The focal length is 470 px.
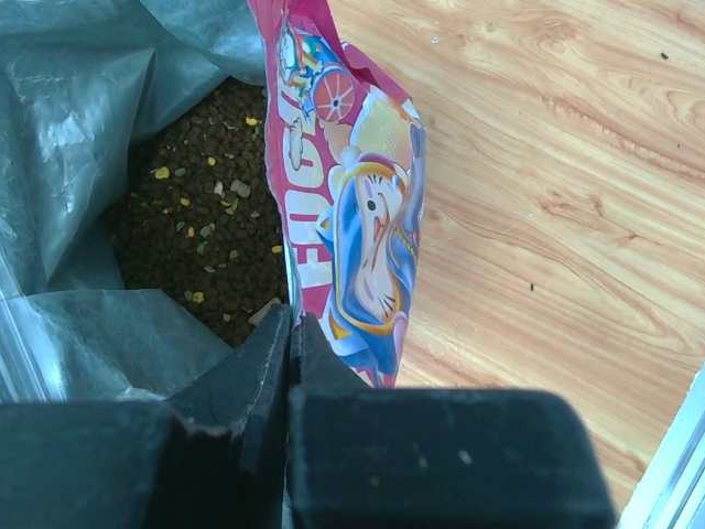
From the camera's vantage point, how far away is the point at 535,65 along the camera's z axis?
0.43 metres

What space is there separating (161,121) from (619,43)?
406 mm

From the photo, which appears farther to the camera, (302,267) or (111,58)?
(111,58)

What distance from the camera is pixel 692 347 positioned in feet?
1.41

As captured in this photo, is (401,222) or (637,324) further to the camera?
(637,324)

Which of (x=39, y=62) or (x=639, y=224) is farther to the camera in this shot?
(x=639, y=224)

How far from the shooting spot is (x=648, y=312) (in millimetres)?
430

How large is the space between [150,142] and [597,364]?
1.448ft

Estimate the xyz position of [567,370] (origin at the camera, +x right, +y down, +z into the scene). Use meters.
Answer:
(0.187, 0.093, 0.430)

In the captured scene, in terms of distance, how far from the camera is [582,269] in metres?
0.43

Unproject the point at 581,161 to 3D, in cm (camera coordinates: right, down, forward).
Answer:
(19.9, -9.0, 43.0)

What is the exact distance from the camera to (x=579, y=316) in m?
0.43

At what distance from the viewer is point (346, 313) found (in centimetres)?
14.8

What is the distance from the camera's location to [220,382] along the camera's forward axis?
0.09 m

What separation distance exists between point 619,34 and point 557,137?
4.08 inches

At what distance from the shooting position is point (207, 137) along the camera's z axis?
0.41m

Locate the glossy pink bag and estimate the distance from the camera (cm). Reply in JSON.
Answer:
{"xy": [356, 220], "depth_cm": 15.8}

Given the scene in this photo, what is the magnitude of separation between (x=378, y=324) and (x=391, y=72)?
1.083 ft
